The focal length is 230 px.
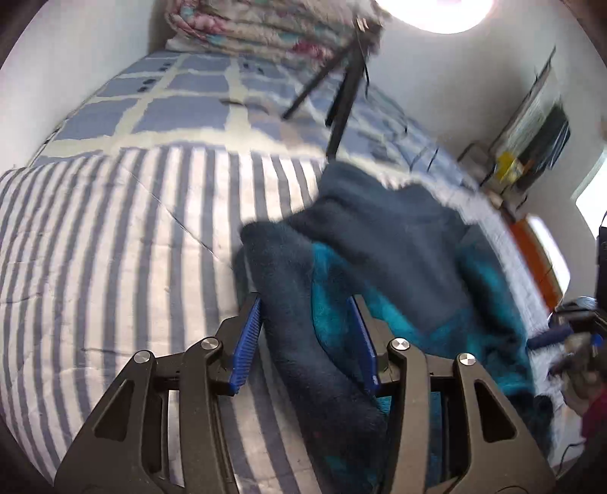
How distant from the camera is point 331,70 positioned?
26.4cm

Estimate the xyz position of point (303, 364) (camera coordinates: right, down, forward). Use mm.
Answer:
(0, 61, 105)

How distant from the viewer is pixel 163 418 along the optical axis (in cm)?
5.2

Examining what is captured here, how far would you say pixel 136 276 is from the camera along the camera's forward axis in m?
0.125

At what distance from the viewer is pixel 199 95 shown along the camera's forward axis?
0.308 metres

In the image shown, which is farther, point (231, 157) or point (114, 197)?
point (231, 157)

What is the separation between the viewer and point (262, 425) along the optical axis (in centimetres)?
10.1

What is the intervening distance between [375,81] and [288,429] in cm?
158.0

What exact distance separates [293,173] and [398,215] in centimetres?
12.0

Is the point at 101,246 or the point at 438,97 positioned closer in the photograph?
the point at 101,246

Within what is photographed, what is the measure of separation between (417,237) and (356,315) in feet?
0.522

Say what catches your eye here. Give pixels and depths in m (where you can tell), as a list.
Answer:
- blue-and-white striped quilt [113, 243]: 0.129 m
- blue checked bedspread [182, 99]: 0.283 m
- wire rack [531, 125]
- glowing ring light [440, 11]
- folded floral blanket [265, 27]

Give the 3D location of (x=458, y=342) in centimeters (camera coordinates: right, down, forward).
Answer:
(13.5, 8.8, 15.8)

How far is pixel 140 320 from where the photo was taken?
0.111 meters

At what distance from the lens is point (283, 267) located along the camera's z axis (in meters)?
0.135

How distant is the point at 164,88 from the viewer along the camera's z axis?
293 mm

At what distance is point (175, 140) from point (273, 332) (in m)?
0.229

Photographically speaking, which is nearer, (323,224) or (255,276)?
(255,276)
